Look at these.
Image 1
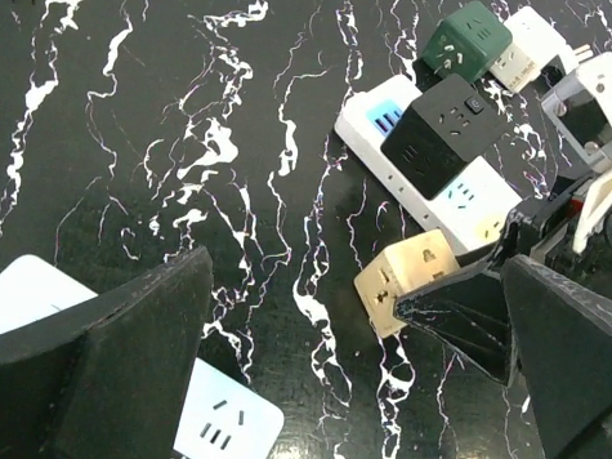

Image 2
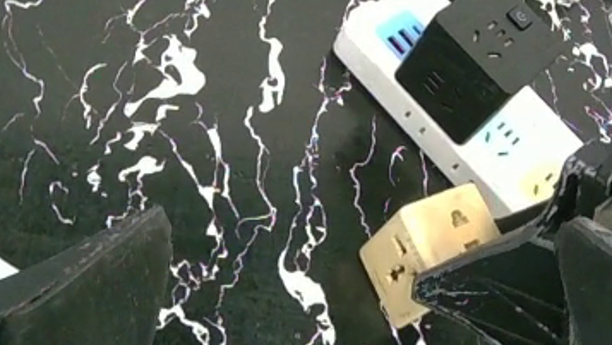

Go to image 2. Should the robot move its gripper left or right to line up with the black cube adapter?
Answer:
right
